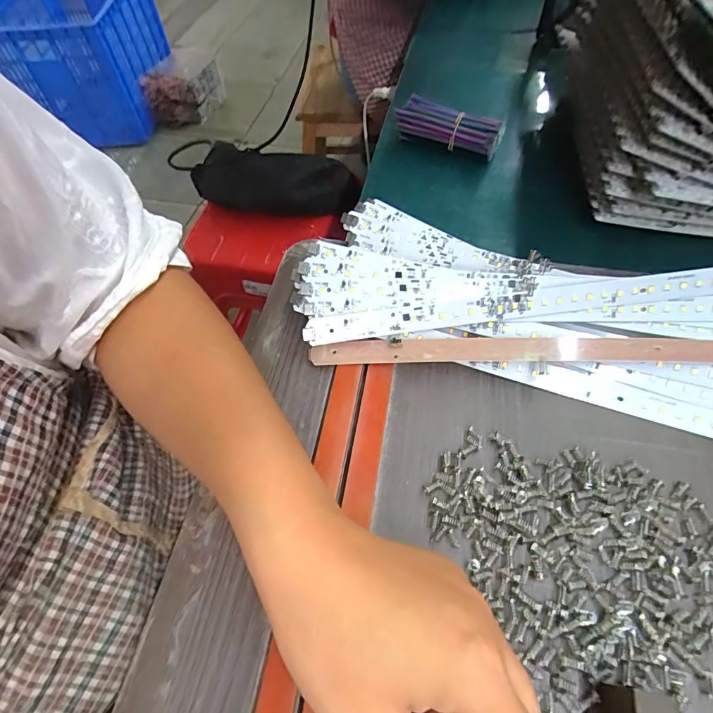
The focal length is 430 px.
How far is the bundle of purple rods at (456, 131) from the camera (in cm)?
43.6
